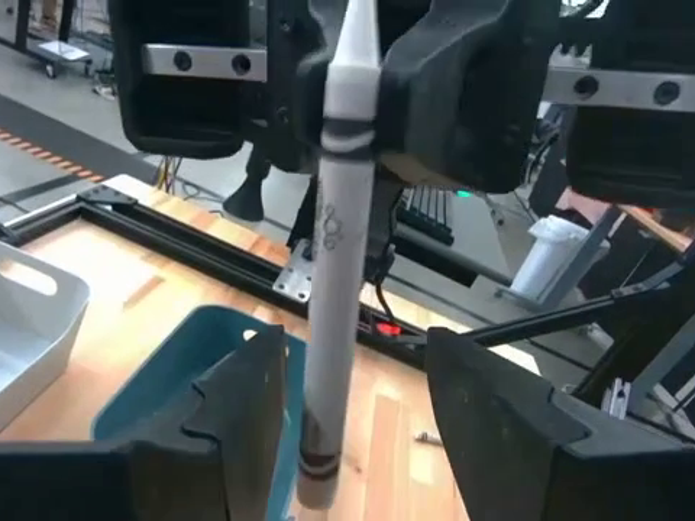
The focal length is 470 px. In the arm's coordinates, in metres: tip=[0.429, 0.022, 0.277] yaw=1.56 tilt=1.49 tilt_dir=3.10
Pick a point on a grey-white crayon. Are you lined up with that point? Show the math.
Grey-white crayon: pixel (333, 246)
Going straight down, the gripper lands at: (358, 346)
Offset right in the image ~ -0.019 m
Offset up in the image ~ -0.018 m (measured in the arm's xy plane; from this camera angle, the point appears above the landing spot)
Image right, in the arm's axes = (cos(yaw), sin(yaw)) = (cos(1.56), sin(1.56)) = (0.011, 1.000)
Image up, in the arm's axes = (-sin(yaw), cos(yaw)) = (-1.000, 0.011)
Move = offset right * image right + offset up * image up = -0.019 * (0.011, 1.000) + (-0.018) * (-1.000, 0.011) = (0.018, -0.019) m
Target = tip + move = (0.429, 0.022) + (0.018, -0.019) = (0.447, 0.003) m
Distance to move = sqrt(0.018**2 + (-0.019)**2) = 0.026 m
Lined up (within 0.02 m)? 0.026 >= 0.02, so no
